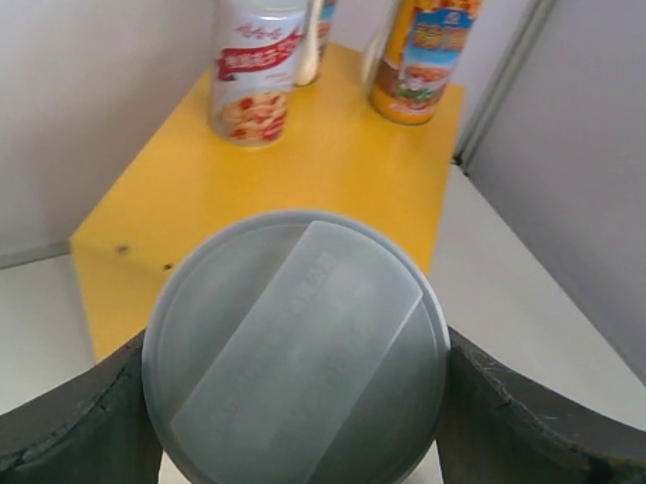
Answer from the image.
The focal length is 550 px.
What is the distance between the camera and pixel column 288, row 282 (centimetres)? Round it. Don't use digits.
twelve centimetres
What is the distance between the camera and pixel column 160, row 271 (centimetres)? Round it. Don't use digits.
thirty-six centimetres
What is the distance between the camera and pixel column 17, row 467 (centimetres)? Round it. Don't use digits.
six centimetres
